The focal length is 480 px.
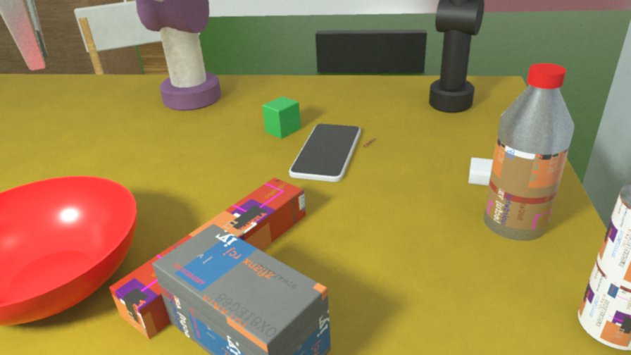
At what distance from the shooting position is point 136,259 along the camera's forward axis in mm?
506

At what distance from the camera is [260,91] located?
874 millimetres

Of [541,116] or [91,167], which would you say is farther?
[91,167]

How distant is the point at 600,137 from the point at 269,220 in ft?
2.365

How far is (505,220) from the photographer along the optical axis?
0.494 metres

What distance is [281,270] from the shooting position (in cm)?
37.7

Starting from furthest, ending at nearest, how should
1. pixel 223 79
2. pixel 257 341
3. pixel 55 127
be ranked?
pixel 223 79, pixel 55 127, pixel 257 341

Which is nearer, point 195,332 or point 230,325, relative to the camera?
point 230,325

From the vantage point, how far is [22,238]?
1.703 feet

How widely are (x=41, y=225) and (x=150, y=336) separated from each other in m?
0.213

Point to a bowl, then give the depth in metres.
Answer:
(60, 243), 0.526 metres

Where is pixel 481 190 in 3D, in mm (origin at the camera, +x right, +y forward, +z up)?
(199, 578, -16)

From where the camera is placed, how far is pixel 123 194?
1.672 feet

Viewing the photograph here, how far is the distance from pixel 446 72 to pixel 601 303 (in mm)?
451

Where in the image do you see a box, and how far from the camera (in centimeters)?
(241, 299), 35.3 centimeters

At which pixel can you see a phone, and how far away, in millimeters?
[326,153], 657 millimeters

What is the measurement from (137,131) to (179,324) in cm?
43.3

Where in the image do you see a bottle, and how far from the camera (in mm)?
(529,157), 448 mm

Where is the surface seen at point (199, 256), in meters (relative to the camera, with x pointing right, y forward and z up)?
(-0.095, 0.396, -0.065)

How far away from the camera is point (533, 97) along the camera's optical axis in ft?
1.434

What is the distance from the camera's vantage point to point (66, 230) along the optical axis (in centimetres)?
53.3
